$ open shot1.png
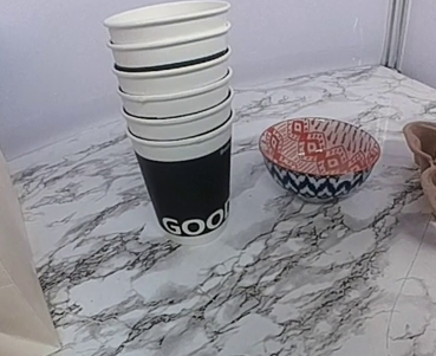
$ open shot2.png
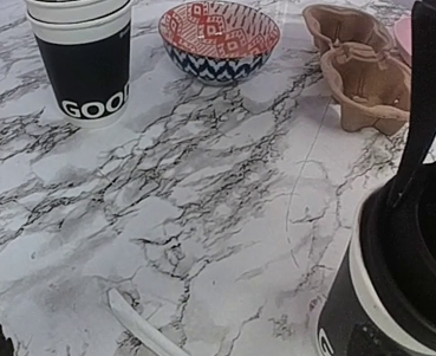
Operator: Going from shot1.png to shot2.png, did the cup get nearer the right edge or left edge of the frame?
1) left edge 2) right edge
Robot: 1
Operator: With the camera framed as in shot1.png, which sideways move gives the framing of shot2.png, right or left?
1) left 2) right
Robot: 2
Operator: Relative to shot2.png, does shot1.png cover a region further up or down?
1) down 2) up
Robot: 2
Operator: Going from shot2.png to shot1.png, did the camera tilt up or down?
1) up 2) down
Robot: 1
